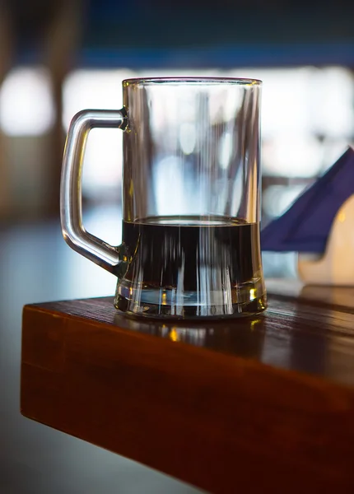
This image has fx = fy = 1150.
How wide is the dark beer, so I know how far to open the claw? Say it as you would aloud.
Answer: Eight centimetres
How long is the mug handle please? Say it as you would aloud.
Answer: Ten centimetres
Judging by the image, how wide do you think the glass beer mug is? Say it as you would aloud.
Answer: Twelve centimetres
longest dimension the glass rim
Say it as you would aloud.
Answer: Nine centimetres
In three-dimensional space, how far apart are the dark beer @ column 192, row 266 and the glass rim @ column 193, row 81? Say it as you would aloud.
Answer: Eleven centimetres
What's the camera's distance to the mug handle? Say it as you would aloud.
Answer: Seventy-four centimetres
